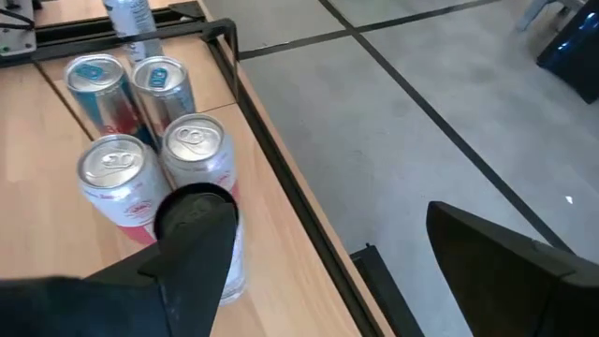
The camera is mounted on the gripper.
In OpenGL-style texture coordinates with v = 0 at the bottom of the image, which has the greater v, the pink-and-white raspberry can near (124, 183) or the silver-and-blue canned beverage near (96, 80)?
the silver-and-blue canned beverage

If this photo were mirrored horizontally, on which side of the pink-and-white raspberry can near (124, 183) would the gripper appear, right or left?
left

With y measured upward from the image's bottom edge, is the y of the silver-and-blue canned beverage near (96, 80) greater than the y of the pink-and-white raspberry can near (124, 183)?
yes

